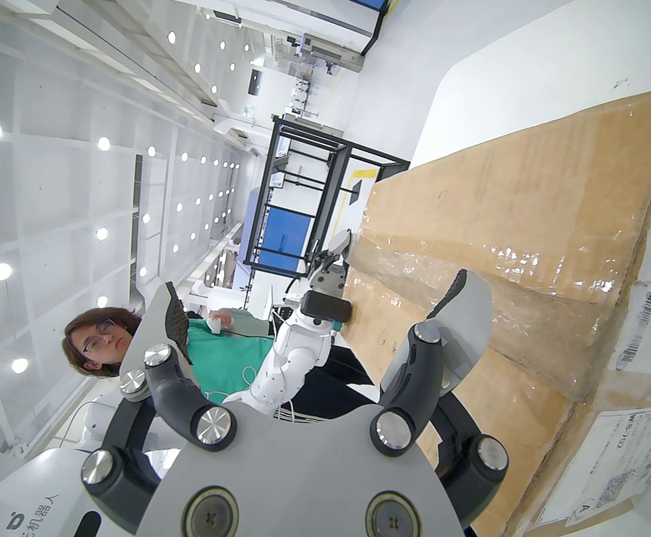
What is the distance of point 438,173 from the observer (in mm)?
228

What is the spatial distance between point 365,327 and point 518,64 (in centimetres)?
44.6

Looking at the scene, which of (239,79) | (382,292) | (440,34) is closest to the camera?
(382,292)

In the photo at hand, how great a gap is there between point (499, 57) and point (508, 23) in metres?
1.528

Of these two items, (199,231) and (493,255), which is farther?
(199,231)

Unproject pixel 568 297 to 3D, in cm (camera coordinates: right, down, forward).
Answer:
(12.6, 2.0, 10.8)

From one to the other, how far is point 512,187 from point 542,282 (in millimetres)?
64

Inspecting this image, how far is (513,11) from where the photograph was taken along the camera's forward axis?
1.165 metres

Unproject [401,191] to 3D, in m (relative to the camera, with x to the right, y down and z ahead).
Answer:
(0.107, -0.076, 0.289)

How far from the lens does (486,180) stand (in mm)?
172

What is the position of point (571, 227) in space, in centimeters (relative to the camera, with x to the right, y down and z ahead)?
(13.3, -1.4, 11.3)

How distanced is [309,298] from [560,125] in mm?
291

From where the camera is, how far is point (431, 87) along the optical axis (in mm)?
1880

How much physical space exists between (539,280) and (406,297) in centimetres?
12.3

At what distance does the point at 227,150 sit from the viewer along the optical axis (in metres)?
6.414

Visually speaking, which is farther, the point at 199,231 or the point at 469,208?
the point at 199,231

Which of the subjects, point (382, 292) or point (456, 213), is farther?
point (382, 292)

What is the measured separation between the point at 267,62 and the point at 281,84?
597mm

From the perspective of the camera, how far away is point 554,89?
0.268 meters

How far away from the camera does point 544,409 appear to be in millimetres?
95

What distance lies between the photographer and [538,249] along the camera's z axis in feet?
0.422

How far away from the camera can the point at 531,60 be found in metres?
0.304

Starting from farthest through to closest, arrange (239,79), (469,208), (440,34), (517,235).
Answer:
(239,79), (440,34), (469,208), (517,235)
